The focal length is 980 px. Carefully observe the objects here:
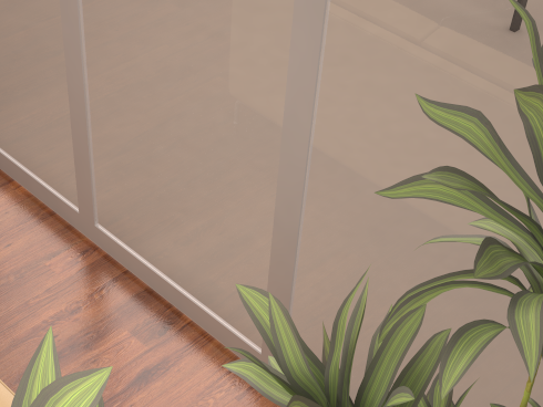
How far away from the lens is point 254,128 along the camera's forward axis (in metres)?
2.88

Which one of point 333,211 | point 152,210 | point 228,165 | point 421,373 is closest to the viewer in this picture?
point 421,373

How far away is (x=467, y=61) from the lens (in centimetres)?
224

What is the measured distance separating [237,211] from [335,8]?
34.7 inches

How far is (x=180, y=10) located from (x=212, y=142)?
415 millimetres

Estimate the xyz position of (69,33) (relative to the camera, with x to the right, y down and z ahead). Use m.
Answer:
(-0.69, -0.58, 3.35)

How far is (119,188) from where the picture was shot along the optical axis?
3.60 metres

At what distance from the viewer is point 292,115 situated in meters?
2.72

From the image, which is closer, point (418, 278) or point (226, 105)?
point (418, 278)

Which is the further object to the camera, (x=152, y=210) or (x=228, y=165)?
(x=152, y=210)

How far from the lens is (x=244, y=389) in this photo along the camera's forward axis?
3.42 m

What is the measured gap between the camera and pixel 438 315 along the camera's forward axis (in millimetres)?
2672

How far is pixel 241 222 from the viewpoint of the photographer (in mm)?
3141

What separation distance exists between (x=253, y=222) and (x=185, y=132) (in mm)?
362

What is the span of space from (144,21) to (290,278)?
0.91 metres

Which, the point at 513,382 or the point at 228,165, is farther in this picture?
the point at 228,165

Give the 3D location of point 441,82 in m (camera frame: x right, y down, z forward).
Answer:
(0.39, -0.28, 2.32)

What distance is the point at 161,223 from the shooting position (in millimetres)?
3497

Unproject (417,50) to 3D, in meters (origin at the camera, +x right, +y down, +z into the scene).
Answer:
(0.34, -0.35, 2.33)

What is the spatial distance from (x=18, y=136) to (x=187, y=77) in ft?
4.18

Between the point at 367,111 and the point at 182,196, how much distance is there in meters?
0.98

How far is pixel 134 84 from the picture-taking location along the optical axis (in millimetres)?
3221

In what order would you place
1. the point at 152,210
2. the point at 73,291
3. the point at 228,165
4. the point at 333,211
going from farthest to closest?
the point at 73,291
the point at 152,210
the point at 228,165
the point at 333,211
